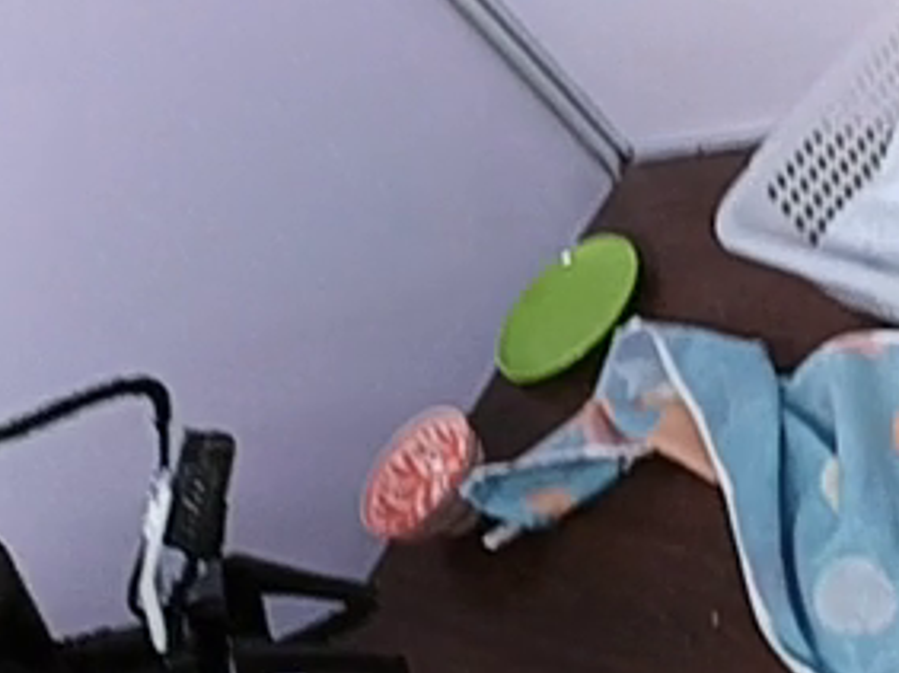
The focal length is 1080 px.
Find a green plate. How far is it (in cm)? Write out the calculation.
Location: (578, 301)
Endpoints: (505, 374), (633, 246)
Apparent span = √((633 − 505)² + (374 − 246)²) = 181 px
Physical span ≈ 15.2 cm
Depth = focal length × physical span / apparent span = 1080 × 15.2 / 181 = 90.7 cm
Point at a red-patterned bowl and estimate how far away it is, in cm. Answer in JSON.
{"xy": [412, 499], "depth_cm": 80.7}
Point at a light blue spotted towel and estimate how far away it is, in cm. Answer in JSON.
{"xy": [852, 467], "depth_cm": 58.1}
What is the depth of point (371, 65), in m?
0.921
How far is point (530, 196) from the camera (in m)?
1.042
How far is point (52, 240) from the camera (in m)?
0.760
